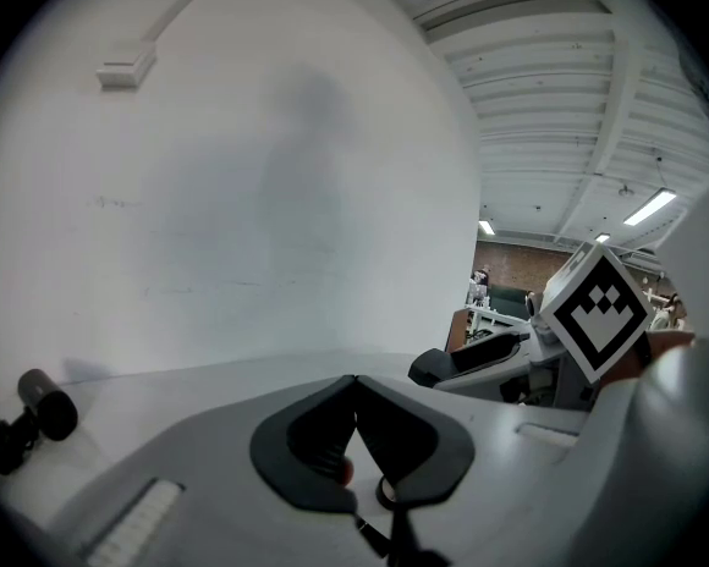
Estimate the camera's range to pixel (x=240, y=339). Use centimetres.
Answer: 35 centimetres
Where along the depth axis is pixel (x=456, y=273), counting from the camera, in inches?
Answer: 44 inches
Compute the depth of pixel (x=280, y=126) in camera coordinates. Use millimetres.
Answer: 314 millimetres
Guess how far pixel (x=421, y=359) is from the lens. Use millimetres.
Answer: 190 millimetres
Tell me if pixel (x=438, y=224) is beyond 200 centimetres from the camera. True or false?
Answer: false
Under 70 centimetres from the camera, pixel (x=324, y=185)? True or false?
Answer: true
